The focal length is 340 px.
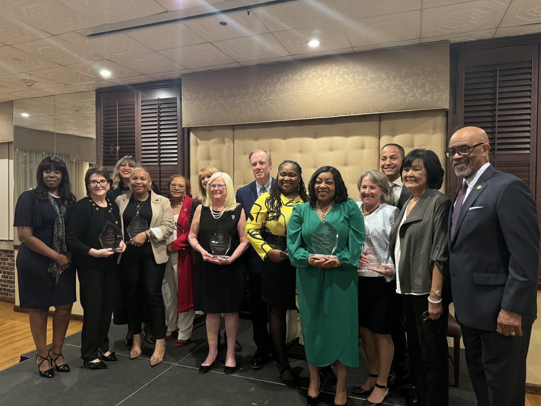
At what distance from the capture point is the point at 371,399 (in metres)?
2.14

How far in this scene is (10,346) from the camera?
4.11m

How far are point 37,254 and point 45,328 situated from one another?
590 millimetres

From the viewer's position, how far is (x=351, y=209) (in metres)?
2.07

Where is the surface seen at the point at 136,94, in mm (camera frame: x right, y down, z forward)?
(-1777, -1437, 4531)

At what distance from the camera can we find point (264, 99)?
3.81 m

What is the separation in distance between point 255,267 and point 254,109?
1.95 metres

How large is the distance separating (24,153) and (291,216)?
530 cm

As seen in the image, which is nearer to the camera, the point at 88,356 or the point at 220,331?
the point at 88,356

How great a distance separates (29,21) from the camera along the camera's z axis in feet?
9.15

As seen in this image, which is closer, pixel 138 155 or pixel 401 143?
pixel 401 143

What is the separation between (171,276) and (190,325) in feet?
1.63

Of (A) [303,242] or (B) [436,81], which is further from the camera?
(B) [436,81]

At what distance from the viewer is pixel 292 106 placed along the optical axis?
3.71m

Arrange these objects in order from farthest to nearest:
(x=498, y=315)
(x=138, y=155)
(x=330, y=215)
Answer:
(x=138, y=155)
(x=330, y=215)
(x=498, y=315)

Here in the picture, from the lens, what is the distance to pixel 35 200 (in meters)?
2.49

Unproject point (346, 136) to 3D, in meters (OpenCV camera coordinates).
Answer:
(0.79, -0.69, 3.58)

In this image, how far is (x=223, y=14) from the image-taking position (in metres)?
2.66

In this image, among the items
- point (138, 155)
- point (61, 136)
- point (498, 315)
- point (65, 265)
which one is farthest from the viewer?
point (61, 136)

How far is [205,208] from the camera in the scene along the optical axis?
265 cm

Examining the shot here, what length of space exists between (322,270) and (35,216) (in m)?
2.07

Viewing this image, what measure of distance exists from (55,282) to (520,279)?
2907mm

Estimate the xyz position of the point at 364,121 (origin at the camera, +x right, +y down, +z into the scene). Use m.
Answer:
(0.97, -0.84, 3.51)
